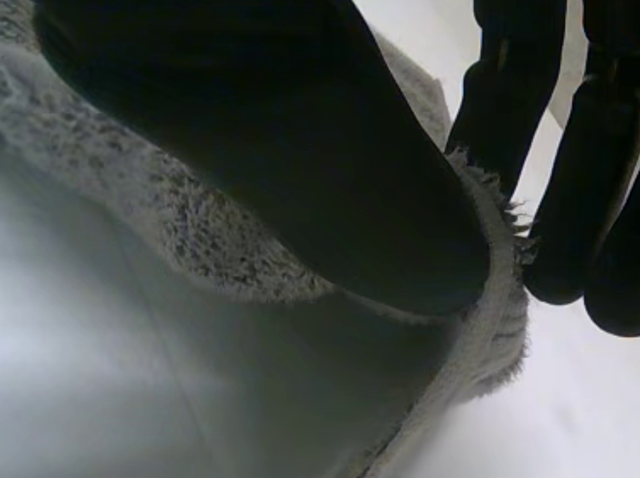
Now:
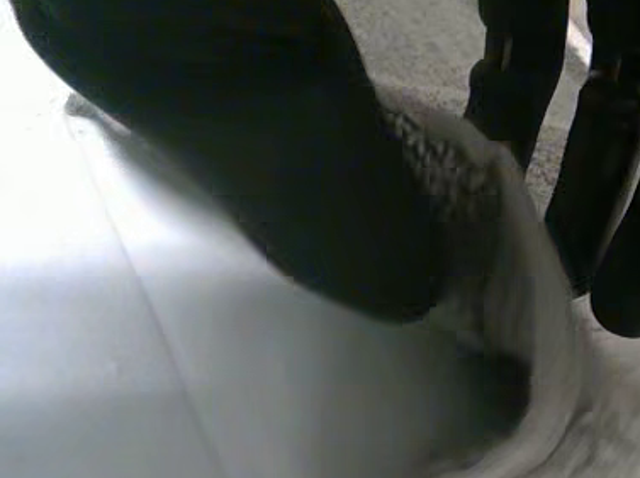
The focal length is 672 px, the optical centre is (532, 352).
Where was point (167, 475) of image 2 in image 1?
out of view
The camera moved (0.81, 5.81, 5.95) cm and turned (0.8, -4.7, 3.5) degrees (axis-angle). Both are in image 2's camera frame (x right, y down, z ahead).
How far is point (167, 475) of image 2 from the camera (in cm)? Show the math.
In image 1: out of view, so can't triangulate
Depth by eye: about 10.5 cm
